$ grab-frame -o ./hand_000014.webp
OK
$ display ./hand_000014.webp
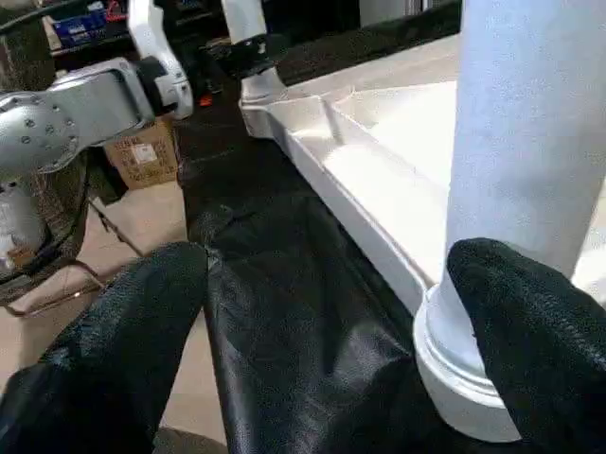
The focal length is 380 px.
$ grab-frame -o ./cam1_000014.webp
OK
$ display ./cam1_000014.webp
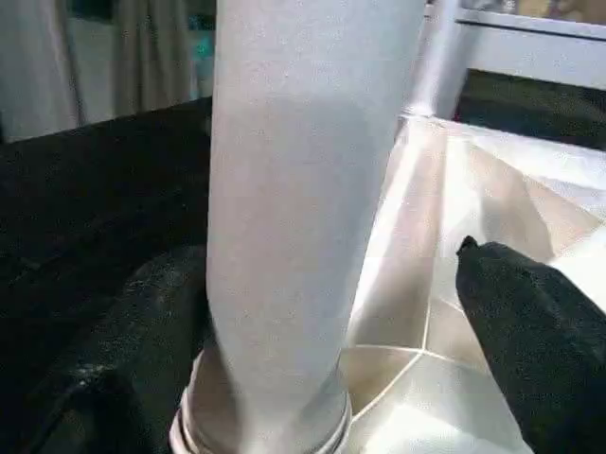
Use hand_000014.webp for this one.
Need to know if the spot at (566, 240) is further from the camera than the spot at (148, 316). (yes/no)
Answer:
Yes.
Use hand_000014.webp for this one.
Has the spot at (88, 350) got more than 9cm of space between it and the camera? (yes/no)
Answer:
No.
